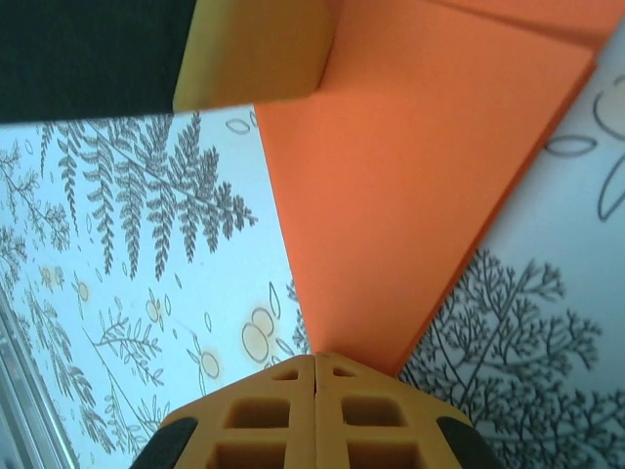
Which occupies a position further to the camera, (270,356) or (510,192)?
(270,356)

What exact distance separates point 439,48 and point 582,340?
0.06m

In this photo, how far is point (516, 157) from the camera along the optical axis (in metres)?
0.06

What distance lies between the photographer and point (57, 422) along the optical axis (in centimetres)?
21.3

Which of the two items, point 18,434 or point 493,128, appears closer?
point 493,128

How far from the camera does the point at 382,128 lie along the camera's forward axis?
3.03 inches

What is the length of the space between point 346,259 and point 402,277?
0.01m

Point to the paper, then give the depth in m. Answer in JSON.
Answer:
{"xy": [410, 195], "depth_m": 0.075}

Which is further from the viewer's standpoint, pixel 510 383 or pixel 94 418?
pixel 94 418

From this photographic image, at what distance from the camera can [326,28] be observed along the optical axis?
0.08 m

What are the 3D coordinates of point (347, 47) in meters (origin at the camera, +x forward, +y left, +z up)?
(0.080, -0.007, 0.039)

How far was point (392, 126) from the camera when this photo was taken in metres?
0.08

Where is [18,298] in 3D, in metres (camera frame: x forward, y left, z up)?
(0.231, 0.179, -0.039)

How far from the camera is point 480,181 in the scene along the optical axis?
67 millimetres

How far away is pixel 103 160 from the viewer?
5.92 inches

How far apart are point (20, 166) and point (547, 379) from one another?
25.0 cm

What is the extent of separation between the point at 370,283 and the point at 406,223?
16mm

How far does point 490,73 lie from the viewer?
0.06m
